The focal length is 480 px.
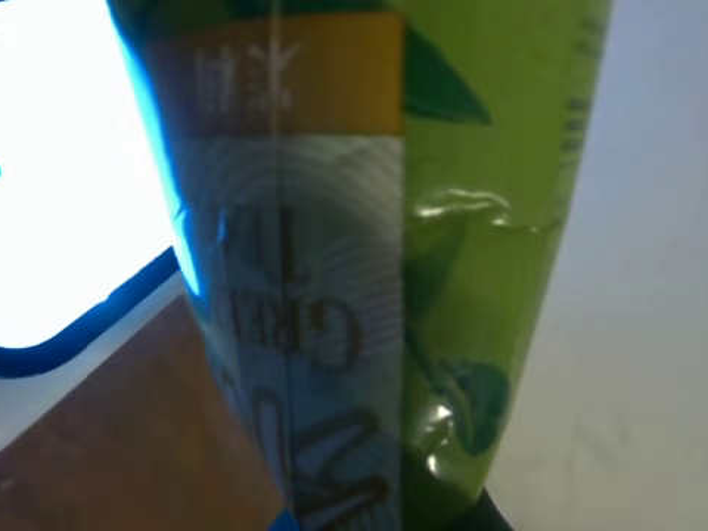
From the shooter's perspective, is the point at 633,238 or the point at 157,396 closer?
the point at 633,238

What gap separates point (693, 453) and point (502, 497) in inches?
4.75

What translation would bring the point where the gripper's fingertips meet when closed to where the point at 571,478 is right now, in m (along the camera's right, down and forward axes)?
(0.130, 0.099, 0.195)

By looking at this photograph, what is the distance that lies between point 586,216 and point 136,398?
0.205 m

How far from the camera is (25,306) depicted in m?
0.109

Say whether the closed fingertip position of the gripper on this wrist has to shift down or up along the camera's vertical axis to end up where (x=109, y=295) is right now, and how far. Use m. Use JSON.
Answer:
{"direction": "up", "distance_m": 0.027}

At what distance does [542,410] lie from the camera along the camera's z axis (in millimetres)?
257

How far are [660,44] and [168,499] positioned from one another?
265mm

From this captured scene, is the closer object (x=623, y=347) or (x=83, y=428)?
(x=83, y=428)

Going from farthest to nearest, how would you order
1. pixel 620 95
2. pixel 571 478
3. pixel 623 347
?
pixel 571 478
pixel 623 347
pixel 620 95

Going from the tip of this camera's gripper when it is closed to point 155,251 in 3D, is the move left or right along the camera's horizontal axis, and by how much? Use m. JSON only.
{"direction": "left", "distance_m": 0.060}

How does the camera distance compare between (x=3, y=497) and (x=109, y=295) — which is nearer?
(x=109, y=295)

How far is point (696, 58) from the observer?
0.476 feet

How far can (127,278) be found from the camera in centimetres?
12.6

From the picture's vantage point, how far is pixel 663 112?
0.515 feet

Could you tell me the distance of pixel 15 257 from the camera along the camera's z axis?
0.108 meters

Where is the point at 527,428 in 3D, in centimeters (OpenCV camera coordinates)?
(10.0, 9.4, 26.8)

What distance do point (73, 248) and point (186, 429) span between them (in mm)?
148

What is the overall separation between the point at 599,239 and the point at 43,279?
18.8 centimetres

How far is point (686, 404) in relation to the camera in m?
0.236

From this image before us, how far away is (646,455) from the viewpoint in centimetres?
26.4

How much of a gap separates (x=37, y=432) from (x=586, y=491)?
0.981 feet

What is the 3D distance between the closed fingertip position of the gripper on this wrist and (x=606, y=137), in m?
0.137

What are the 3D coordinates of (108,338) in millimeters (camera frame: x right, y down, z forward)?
(-60, 18, 121)

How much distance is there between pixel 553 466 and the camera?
28.5 cm

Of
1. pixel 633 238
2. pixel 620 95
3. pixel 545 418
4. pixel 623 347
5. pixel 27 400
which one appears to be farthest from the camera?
pixel 545 418

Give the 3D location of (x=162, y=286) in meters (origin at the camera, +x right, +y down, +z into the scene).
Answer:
(-0.051, 0.006, 0.134)
